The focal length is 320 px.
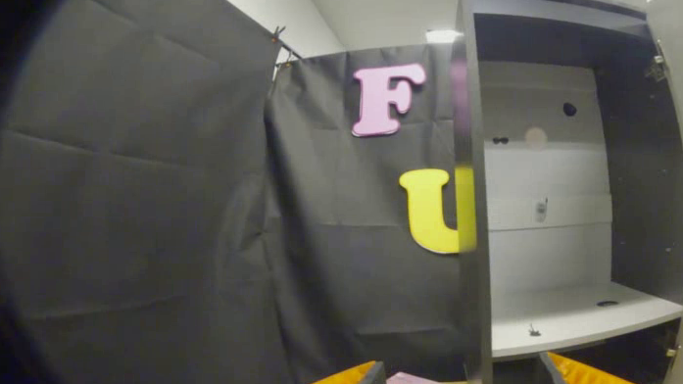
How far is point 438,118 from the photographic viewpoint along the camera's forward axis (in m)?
1.004

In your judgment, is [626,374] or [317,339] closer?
[626,374]

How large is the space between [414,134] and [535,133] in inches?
20.11

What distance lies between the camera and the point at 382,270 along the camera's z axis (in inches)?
38.97

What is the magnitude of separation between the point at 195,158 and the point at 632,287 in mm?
1219

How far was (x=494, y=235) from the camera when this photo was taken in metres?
0.560

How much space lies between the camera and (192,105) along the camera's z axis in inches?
36.22

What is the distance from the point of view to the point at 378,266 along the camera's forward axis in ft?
3.264

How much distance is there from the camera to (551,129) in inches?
21.19

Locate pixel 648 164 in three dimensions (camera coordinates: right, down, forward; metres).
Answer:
(0.533, -0.064, 0.357)

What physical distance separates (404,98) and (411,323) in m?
0.895

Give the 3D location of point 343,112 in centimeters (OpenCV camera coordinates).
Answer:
(-0.5, -33.4, 114.6)

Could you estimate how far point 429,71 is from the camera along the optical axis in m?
1.024

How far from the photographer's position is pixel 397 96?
1086 mm

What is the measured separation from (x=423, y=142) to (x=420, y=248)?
40.0 centimetres

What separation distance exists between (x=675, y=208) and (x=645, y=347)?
13.95 inches

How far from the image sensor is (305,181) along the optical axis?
1117 millimetres

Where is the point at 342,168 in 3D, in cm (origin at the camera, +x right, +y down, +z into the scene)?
(0.2, -8.9, 109.1)

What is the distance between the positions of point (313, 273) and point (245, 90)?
0.810 metres

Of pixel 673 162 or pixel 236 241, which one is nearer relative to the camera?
pixel 673 162

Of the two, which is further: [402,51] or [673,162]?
[402,51]
